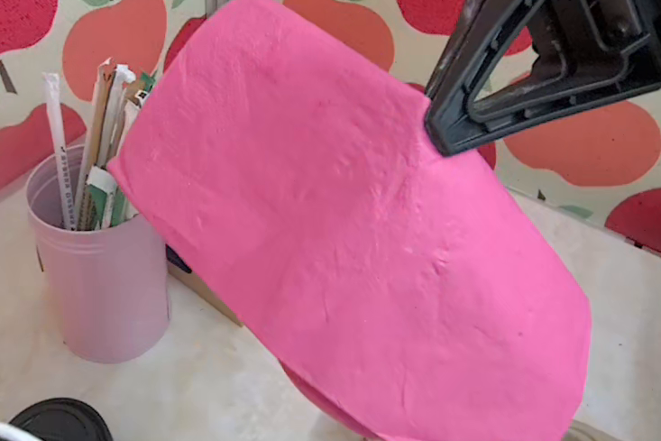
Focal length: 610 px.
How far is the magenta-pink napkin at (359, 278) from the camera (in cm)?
20.0
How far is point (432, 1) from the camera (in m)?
0.764
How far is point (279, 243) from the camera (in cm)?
20.5
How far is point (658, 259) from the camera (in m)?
0.691
